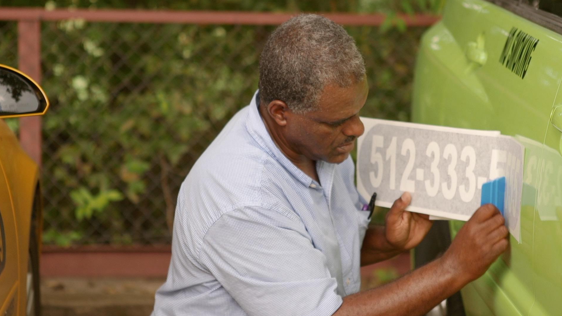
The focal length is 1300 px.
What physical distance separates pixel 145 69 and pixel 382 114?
155cm

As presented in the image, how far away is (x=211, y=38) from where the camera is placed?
811 cm

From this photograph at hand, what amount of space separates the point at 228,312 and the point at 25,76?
1.07 m

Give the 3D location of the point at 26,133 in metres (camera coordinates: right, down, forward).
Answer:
(-1.42, -0.14, 7.23)

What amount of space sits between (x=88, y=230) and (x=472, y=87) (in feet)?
16.1

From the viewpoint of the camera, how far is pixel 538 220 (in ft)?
9.54

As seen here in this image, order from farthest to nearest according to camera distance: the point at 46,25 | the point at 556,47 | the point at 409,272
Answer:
the point at 46,25, the point at 409,272, the point at 556,47

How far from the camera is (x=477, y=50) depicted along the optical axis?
4.16 m

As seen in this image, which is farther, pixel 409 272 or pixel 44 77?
pixel 44 77

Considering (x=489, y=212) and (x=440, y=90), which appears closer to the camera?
(x=489, y=212)

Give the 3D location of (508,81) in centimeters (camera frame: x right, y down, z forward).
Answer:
(61, -21, 348)

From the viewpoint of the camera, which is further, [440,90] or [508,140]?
[440,90]

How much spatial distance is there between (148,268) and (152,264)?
4 centimetres

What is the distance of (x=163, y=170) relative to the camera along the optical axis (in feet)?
27.5

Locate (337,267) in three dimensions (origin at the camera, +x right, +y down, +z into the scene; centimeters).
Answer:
(17, 34, 397)

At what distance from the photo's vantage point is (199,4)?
8.75 m

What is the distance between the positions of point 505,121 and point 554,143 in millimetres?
568

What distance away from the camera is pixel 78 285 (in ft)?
25.1

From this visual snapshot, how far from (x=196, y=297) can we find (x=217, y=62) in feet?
15.1

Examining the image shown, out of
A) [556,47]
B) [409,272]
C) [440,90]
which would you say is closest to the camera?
[556,47]

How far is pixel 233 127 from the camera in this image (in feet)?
12.9

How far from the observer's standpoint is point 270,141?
367 cm

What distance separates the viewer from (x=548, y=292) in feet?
9.26
